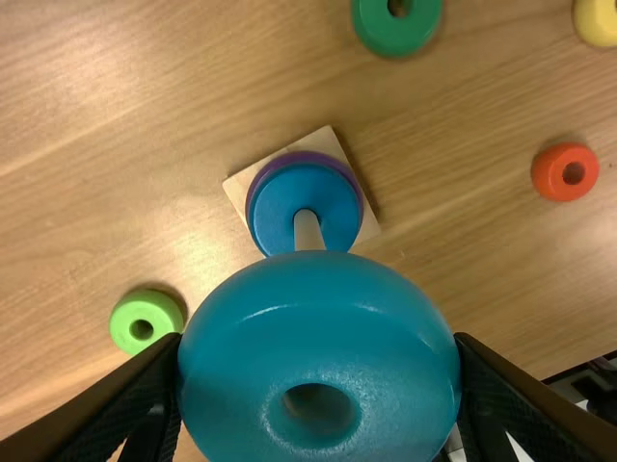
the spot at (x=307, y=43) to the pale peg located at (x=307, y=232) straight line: 14.5 cm.
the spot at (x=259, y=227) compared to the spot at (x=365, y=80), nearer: The spot at (x=259, y=227).
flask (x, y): Not visible.
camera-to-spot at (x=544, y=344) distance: 32.4 cm.
